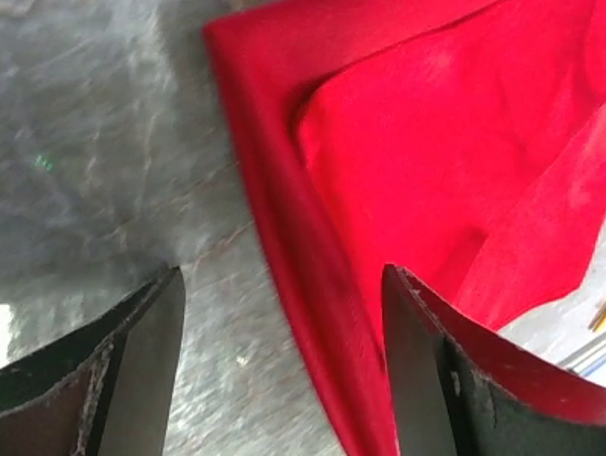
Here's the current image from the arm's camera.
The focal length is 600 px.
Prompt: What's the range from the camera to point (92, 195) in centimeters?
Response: Somewhere near 12.1 centimeters.

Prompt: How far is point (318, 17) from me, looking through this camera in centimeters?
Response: 12.4 centimeters, roughly.

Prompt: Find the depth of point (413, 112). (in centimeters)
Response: Estimated at 16.5 centimeters.

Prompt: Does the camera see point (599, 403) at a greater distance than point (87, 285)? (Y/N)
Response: N

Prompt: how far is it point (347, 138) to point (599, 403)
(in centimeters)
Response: I'd say 9.6 centimeters.

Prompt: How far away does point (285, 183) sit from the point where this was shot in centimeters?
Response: It's roughly 14.1 centimeters from the lens.

